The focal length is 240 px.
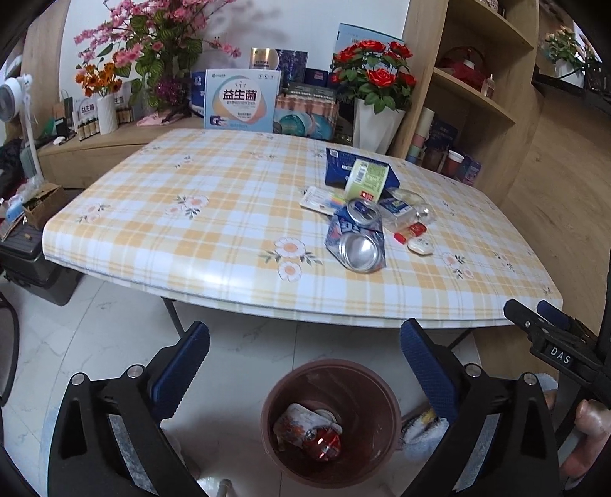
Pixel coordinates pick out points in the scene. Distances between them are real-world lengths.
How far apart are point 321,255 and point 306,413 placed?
0.462m

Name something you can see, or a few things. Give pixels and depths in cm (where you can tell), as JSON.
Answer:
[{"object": "blue box", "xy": [337, 166], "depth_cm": 43.6}, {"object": "green paper cup", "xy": [366, 180], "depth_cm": 34.4}, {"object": "crushed blue can", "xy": [356, 236], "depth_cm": 29.7}, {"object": "red sachet", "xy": [414, 230], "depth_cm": 37.2}, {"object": "clear plastic box", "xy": [397, 209]}, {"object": "table", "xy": [188, 236], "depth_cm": 28.5}]

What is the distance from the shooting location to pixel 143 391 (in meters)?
0.053

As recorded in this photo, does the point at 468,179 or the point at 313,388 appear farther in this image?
the point at 468,179

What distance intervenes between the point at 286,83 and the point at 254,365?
97.7 cm

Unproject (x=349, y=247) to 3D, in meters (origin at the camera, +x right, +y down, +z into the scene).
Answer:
(0.055, -0.001, 0.289)

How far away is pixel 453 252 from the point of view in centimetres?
36.8

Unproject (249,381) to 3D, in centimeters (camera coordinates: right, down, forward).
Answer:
(-16.0, 38.1, 59.2)

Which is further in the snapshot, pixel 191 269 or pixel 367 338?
pixel 367 338

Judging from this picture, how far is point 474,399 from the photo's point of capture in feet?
0.152

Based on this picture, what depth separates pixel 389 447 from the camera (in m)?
0.301

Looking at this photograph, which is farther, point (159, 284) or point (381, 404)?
point (381, 404)

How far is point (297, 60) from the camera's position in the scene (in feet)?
2.215

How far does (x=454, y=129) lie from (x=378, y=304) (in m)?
1.046

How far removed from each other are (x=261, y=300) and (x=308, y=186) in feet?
0.834

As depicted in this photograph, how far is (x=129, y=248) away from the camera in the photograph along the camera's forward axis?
9.91 inches

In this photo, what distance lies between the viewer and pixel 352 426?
479mm

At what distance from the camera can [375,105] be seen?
559 millimetres
